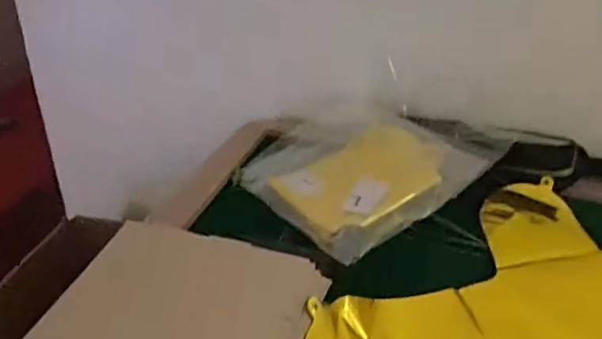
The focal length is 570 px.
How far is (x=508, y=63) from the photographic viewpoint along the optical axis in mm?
808

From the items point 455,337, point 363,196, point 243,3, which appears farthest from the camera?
point 243,3

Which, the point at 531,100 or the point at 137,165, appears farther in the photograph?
the point at 531,100

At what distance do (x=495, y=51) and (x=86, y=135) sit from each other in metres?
0.569

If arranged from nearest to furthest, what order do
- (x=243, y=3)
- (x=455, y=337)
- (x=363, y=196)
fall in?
1. (x=455, y=337)
2. (x=363, y=196)
3. (x=243, y=3)

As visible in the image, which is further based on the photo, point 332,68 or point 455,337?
point 332,68

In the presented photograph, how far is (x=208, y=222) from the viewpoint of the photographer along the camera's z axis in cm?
69.2

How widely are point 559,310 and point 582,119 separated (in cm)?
31.4

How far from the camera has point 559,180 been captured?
719 mm

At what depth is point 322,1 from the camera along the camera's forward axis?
2.773 ft

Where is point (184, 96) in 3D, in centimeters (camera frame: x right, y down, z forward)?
(-15.7, -9.9, 76.3)

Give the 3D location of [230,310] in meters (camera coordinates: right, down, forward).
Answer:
(-0.083, 0.165, 0.667)

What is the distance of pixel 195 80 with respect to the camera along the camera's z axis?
77.2 cm

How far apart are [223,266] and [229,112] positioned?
241 mm

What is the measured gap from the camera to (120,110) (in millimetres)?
703

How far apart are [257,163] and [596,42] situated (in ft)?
1.570

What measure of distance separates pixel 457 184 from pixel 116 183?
0.416 meters

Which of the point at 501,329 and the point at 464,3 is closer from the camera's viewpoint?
the point at 501,329

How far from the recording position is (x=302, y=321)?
48.4 centimetres

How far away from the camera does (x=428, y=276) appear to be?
628mm

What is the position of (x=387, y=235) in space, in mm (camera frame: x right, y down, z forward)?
(97, 74, 636)

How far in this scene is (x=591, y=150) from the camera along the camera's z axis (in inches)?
30.81

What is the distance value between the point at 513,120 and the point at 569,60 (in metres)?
0.107
